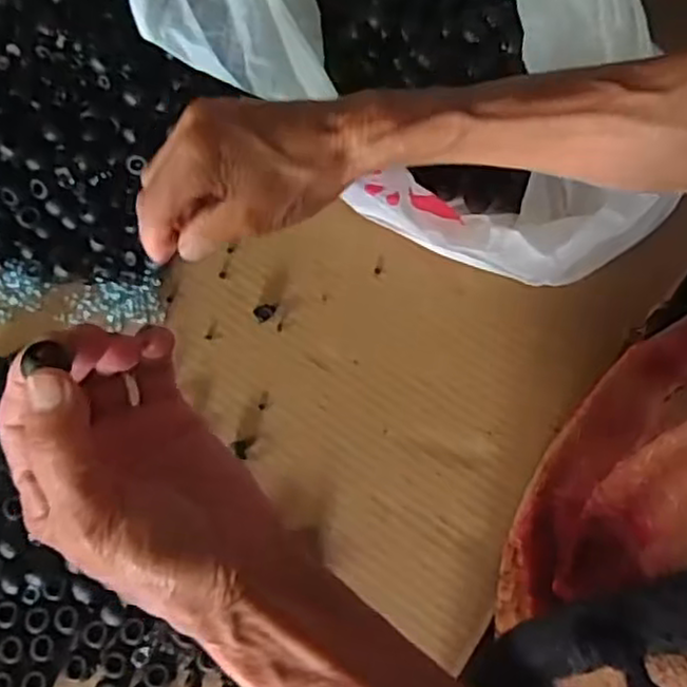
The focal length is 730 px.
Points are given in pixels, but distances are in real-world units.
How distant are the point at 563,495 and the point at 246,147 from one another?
0.757 feet

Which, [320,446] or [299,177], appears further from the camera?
[320,446]

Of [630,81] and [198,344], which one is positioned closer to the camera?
[630,81]

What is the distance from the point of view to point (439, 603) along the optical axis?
0.384 metres

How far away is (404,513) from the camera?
39.6cm

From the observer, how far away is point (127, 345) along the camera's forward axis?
270 millimetres

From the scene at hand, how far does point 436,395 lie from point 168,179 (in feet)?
0.618

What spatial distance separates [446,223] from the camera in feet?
1.262

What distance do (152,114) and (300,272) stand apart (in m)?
0.132

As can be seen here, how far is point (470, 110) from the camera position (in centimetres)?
32.3

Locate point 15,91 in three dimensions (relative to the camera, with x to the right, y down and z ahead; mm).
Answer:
(-187, -145, 403)

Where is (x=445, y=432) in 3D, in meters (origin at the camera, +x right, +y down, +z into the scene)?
(0.056, 0.047, 0.407)

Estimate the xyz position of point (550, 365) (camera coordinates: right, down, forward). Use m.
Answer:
(0.117, 0.010, 0.417)

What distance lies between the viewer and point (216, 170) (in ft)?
1.041

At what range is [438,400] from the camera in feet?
1.350

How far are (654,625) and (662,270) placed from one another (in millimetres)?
275

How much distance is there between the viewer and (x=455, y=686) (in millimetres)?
300

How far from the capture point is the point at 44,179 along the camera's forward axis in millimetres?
408

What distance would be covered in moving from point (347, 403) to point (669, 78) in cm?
22.8

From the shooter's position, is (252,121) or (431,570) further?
(431,570)

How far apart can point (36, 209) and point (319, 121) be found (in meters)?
0.193
